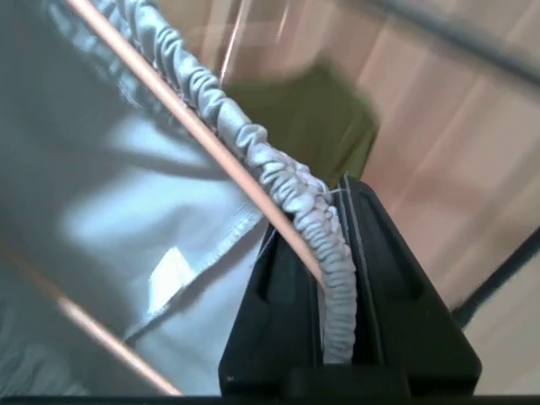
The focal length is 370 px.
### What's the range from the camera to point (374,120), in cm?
Roughly 53.5 centimetres from the viewpoint.

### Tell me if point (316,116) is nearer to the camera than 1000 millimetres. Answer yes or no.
yes

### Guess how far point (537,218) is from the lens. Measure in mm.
Maybe 603 millimetres.

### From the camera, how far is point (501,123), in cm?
53.7 centimetres, roughly.

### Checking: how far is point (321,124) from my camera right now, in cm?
Looks like 53.8 centimetres.

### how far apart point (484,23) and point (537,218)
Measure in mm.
Roughly 351 millimetres in a straight line.

